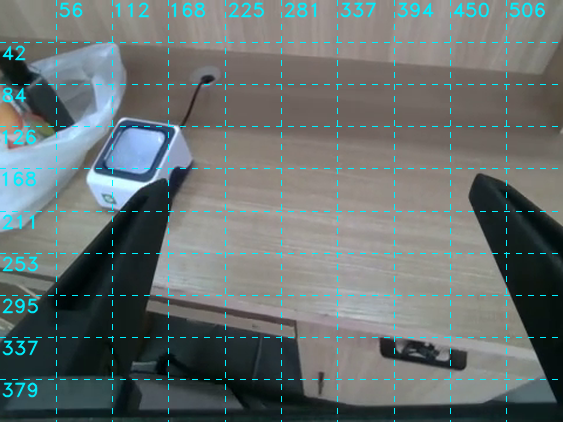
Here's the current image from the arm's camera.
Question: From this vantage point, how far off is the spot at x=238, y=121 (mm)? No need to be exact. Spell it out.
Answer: five hundred eighty-nine millimetres

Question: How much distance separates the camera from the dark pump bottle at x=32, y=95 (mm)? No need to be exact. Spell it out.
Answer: five hundred thirty-five millimetres

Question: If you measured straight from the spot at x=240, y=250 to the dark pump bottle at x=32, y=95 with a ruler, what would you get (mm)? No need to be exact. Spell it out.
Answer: three hundred seventy-two millimetres

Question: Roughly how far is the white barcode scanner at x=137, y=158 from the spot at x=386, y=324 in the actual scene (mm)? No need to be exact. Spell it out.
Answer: three hundred forty-nine millimetres

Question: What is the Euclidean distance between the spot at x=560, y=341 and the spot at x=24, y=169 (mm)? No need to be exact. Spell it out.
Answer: five hundred sixty-four millimetres

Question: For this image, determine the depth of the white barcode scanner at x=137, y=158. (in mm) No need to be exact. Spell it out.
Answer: four hundred seventy-seven millimetres

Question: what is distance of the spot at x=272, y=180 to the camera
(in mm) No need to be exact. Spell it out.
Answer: five hundred thirteen millimetres

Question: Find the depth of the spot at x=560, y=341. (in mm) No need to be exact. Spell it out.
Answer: eighty-one millimetres

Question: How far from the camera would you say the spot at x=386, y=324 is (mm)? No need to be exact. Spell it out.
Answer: three hundred ninety-one millimetres

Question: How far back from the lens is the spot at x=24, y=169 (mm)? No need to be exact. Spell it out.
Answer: four hundred eighty-five millimetres

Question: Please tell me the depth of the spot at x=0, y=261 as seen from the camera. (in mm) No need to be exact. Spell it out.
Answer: four hundred seventy-six millimetres

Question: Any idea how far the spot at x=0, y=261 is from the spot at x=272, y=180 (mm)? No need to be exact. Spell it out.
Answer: three hundred fifty-three millimetres

